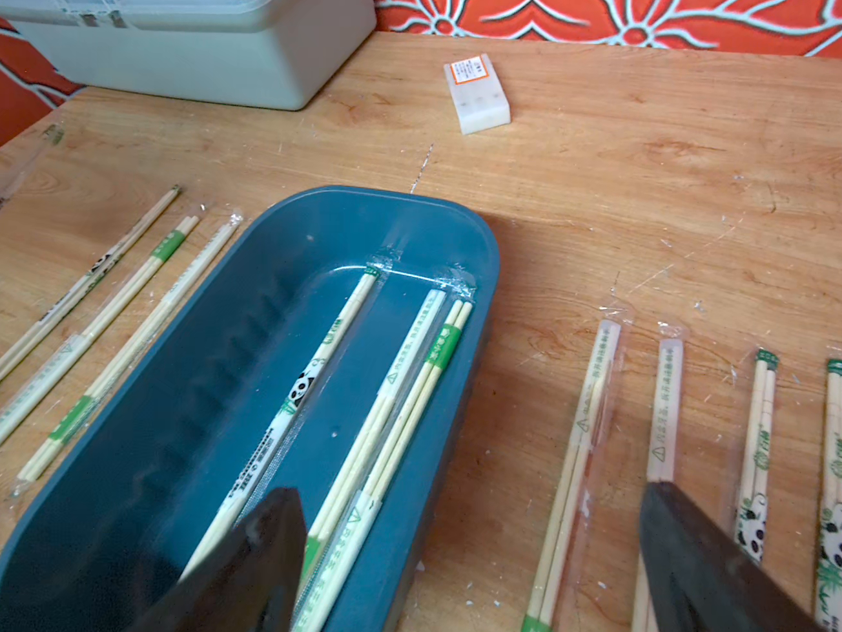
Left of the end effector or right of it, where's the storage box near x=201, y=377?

left

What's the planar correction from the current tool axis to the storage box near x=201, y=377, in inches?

left 6.2 in / down 3.1 in

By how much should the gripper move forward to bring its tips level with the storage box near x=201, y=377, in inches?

around 5.1 in

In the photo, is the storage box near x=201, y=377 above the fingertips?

yes

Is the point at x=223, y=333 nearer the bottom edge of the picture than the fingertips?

no

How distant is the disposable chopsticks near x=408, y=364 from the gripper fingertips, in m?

around 0.175 m

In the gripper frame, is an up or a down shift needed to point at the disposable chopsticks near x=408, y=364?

down

